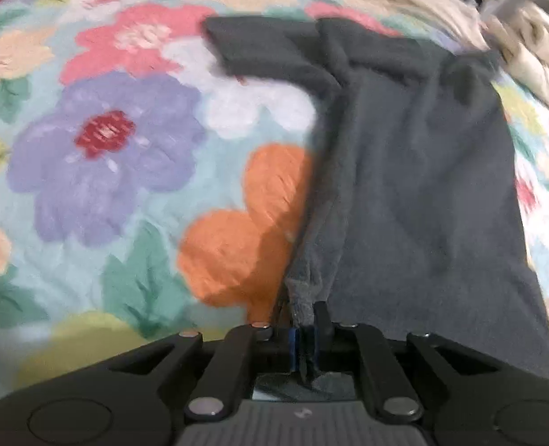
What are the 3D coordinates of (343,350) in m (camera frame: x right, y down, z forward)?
(0.020, 0.038, 0.093)

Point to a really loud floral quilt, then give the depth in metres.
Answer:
[110, 157], 0.210 metres

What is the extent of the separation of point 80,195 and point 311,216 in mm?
152

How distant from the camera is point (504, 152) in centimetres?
28.0

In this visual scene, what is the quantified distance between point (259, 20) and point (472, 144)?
260mm

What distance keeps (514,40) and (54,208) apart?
0.792 m

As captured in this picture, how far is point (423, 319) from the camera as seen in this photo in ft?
0.604

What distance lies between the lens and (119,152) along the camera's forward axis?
0.213 metres

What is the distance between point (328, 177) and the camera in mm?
219

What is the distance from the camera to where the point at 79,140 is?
0.694 ft

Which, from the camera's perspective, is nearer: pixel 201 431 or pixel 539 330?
pixel 201 431

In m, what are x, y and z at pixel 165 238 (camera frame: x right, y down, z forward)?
(-0.065, 0.009, 0.191)

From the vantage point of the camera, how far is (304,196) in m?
0.225

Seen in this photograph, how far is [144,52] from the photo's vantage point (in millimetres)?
272

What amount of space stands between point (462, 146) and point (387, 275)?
0.560 ft

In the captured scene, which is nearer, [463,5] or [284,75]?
[284,75]

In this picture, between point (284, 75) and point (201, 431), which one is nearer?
point (201, 431)

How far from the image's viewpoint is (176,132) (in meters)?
0.231
